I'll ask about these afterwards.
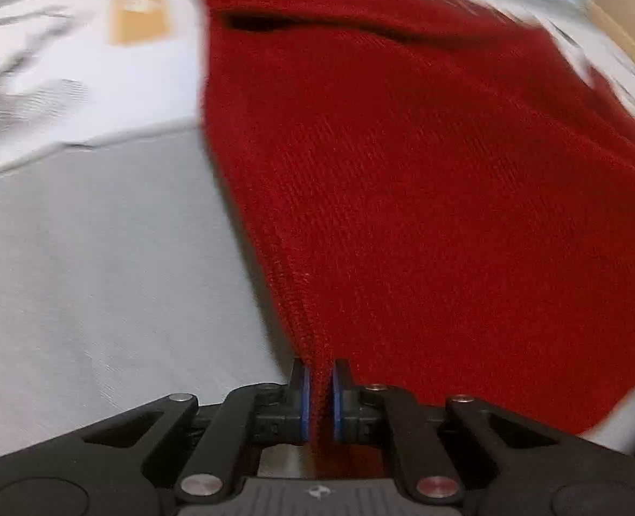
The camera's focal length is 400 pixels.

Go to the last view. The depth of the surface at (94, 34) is 0.316 metres.
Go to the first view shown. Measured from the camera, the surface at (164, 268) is 0.225 metres away.
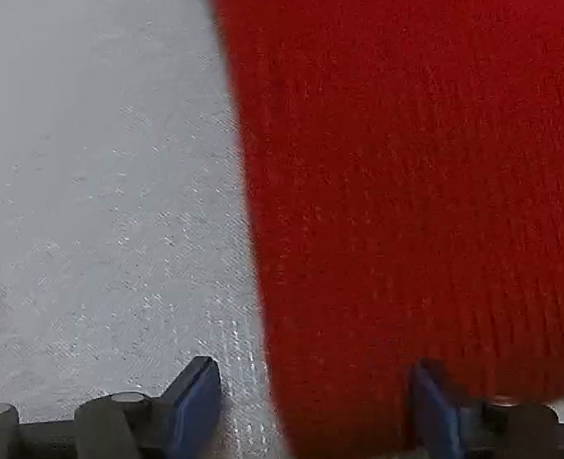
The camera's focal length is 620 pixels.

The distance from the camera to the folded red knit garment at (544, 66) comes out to 0.195 metres.
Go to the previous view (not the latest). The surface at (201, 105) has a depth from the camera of 0.289 metres.
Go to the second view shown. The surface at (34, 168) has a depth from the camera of 0.225 metres.
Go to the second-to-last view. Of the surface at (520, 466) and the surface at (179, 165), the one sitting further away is the surface at (179, 165).
